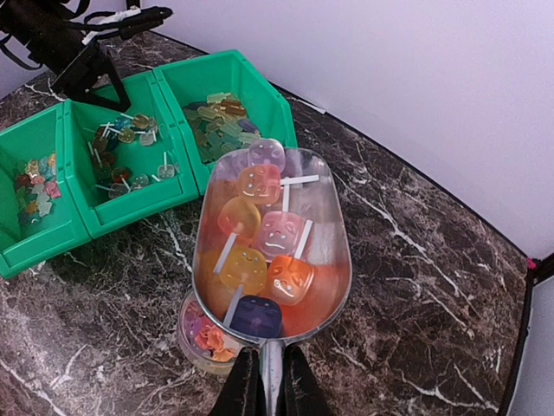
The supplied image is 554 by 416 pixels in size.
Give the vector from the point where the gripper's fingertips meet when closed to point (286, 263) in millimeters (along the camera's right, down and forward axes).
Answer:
(6, -32, 12)

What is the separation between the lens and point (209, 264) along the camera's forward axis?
10.1cm

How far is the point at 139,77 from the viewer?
1.061 feet

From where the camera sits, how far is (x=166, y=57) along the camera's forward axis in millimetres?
584

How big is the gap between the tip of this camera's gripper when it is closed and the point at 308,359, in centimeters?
23.1

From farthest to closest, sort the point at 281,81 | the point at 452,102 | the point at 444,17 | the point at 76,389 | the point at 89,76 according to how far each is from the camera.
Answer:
the point at 281,81 → the point at 452,102 → the point at 444,17 → the point at 89,76 → the point at 76,389

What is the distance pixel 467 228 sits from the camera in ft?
1.403

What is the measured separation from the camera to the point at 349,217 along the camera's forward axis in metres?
0.404

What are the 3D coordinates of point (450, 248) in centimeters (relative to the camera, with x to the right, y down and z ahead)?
(28.3, 6.2, 40.0)

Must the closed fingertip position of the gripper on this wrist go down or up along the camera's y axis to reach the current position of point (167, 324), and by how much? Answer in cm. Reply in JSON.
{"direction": "down", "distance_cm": 7.4}

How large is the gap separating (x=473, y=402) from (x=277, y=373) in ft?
1.285

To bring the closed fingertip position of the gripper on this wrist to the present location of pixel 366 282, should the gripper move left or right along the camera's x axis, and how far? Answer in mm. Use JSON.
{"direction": "right", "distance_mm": 123}

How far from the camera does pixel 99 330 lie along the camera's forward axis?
272 mm

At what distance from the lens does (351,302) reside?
1.102ft

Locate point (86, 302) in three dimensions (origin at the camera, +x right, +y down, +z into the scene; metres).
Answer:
(-0.211, 0.108, 0.287)

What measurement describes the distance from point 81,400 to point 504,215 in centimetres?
70.2

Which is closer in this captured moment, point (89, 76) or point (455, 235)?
point (89, 76)

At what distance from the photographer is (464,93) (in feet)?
1.208

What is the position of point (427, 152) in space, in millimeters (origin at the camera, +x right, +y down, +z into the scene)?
(285, -100, 476)

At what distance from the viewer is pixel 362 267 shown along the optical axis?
0.364 meters

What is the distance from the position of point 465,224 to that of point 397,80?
26.9 cm

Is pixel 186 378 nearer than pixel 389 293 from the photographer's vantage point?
Yes

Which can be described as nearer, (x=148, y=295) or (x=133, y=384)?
(x=133, y=384)

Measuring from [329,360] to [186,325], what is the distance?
0.159m

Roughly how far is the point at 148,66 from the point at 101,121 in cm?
29.9

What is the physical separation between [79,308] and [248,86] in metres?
0.345

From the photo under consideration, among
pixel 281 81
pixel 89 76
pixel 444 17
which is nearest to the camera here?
pixel 89 76
